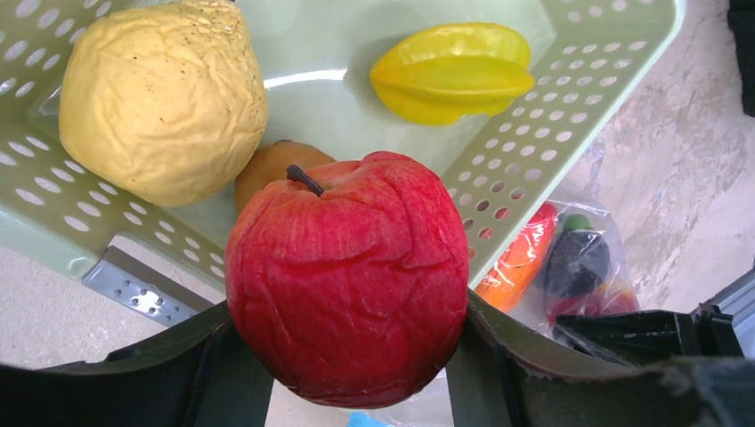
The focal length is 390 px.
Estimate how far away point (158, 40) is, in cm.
12.9
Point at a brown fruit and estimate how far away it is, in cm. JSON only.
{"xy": [287, 153], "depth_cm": 17.8}
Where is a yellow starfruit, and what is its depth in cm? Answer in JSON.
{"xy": [451, 73], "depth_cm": 20.4}
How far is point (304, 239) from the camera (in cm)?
8.5
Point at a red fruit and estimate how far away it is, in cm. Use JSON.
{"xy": [347, 270], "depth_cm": 8.3}
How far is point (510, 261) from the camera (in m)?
0.268
